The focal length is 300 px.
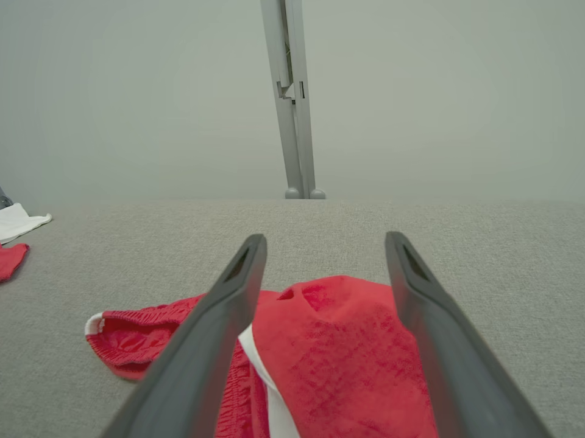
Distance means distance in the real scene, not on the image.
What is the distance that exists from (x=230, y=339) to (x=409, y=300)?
0.049m

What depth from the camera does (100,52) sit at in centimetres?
72.0

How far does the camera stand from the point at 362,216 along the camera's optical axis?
0.410 metres

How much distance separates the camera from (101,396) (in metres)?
0.239

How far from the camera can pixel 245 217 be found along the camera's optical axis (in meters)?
0.441

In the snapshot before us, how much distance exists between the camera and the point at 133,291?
32.9 centimetres

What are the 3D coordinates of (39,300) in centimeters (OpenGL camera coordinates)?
(-27.3, -8.9, -33.9)

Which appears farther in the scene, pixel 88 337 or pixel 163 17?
pixel 163 17

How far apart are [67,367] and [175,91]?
63.9 centimetres

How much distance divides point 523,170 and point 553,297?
0.497 meters

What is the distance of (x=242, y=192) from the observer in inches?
33.15

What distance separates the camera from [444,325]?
0.226 feet

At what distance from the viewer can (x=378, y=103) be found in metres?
0.629

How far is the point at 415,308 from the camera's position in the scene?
0.079 meters

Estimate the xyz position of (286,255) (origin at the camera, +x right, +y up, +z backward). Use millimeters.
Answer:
(-6, -42, -349)

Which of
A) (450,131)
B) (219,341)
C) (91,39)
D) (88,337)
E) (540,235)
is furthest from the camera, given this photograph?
(91,39)

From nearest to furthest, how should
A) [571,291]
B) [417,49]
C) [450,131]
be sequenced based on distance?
[571,291] → [417,49] → [450,131]

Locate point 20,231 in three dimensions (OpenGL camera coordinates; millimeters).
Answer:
(-421, -19, -488)

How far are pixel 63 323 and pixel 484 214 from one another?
0.501 metres

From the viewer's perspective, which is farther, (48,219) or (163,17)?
(163,17)

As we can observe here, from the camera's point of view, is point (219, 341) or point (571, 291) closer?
point (219, 341)

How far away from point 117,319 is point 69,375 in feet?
0.225

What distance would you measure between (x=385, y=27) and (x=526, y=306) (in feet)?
1.766
